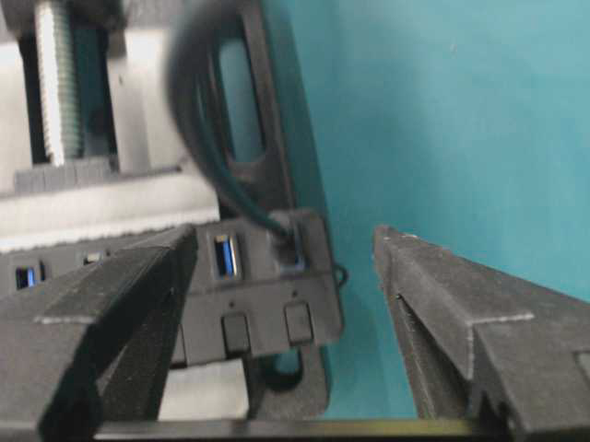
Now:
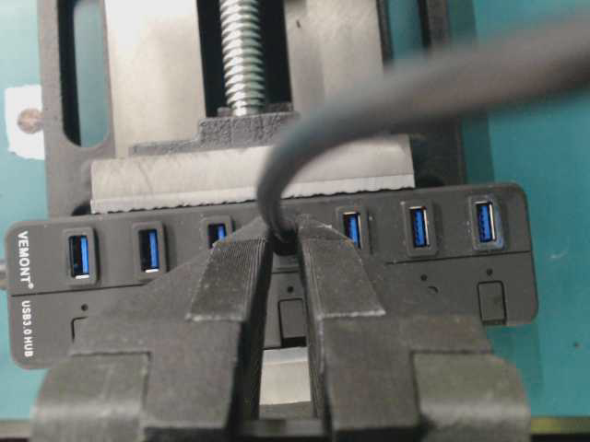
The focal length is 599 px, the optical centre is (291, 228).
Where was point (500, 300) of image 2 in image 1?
[306, 321]
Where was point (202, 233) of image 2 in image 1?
[10, 277]
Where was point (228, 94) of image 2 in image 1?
[46, 146]
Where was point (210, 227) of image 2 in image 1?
[18, 271]
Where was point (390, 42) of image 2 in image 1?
[222, 96]
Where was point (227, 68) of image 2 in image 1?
[45, 123]
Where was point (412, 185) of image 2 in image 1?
[217, 218]
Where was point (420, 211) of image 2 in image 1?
[227, 242]
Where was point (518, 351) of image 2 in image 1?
[363, 377]
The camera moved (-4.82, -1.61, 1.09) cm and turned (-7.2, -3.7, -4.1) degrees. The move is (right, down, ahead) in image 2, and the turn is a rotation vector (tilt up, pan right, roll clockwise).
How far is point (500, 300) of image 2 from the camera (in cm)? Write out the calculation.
In image 1: (306, 321)
Lens distortion: small
With the camera's turn undone = (306, 321) rotated by (7.2, 3.7, 4.1) degrees = (340, 247)
Disparity in x = 340 − 500 = -160 px
Pixels from centre = 340 − 291 = 49 px
Depth = (focal length × move right − pixels from centre × move ahead) ÷ disparity = (599 × (-4.82) − 49 × 1.09) ÷ (-160) = (-2887.18 − 53.41) ÷ (-160) = -2940.59 ÷ (-160) = 18.4 cm
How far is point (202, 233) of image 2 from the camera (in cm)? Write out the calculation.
In image 1: (10, 277)
Lens distortion: small
With the camera's turn undone = (10, 277) rotated by (7.2, 3.7, 4.1) degrees = (56, 183)
Disparity in x = 56 − 202 = -146 px
Pixels from centre = 56 − 291 = -235 px
Depth = (focal length × move right − pixels from centre × move ahead) ÷ disparity = (599 × (-4.82) − (-235) × 1.09) ÷ (-146) = (-2887.18 − (-256.15)) ÷ (-146) = -2631.03 ÷ (-146) = 18.0 cm
